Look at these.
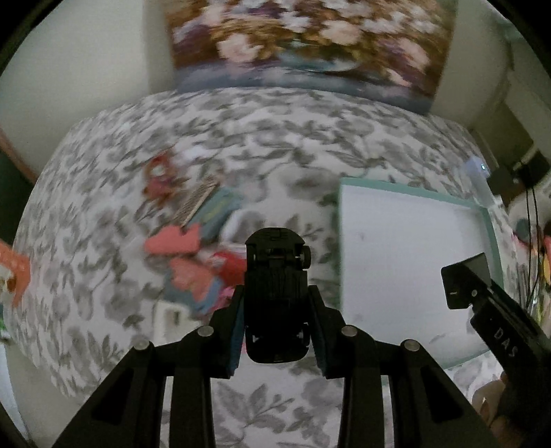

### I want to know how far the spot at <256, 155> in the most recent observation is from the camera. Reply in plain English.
The camera is 29.5 centimeters from the spot at <256, 155> in the most recent observation.

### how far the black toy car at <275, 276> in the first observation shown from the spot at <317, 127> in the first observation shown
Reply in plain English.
roughly 30.1 centimeters

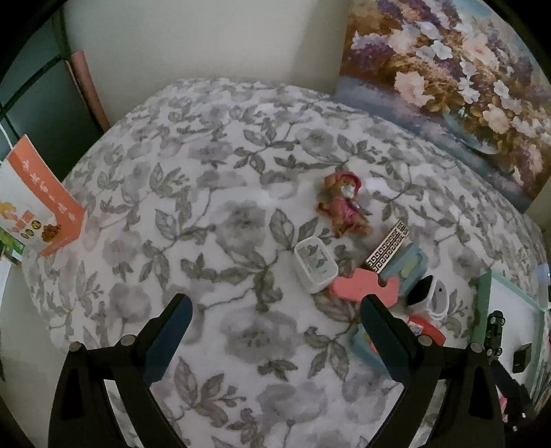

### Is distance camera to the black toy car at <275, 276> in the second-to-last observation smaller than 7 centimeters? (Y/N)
N

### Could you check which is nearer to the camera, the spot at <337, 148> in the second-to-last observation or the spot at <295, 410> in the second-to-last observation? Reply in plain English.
The spot at <295, 410> in the second-to-last observation, it seems.

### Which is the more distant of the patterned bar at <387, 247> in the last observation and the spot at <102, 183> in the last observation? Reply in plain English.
The spot at <102, 183> in the last observation is further.

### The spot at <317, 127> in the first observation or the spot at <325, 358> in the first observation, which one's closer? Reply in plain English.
The spot at <325, 358> in the first observation, I think.

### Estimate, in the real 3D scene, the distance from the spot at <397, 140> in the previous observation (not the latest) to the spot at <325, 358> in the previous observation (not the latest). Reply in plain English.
That's roughly 39.5 centimeters.

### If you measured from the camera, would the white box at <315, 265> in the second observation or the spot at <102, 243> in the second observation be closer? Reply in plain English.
The white box at <315, 265> in the second observation is nearer the lens.

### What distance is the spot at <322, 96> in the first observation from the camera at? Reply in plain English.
Estimated at 37.7 centimeters.

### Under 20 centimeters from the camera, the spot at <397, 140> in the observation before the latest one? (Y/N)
N

